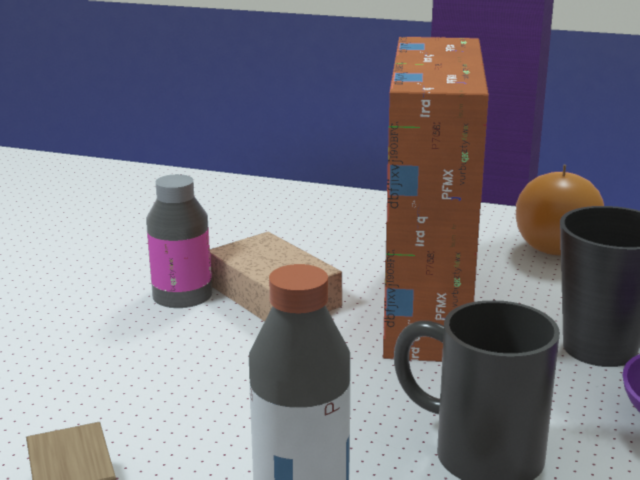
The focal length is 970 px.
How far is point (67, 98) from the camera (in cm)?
364.4
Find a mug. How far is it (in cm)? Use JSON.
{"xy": [488, 388], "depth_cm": 54.7}
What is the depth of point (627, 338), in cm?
68.5
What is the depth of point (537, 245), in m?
0.85
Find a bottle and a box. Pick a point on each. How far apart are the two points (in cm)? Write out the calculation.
Bottle: at (178, 245), depth ≈ 75.8 cm
Box: at (433, 185), depth ≈ 64.8 cm
Offset in the image plane ≈ 19.1 cm
Depth offset = 75.8 - 64.8 = 11.0 cm
Straight-line distance = √(offset in the image plane² + depth offset²) = √(19.1² + 11.0²) = 22.0 cm
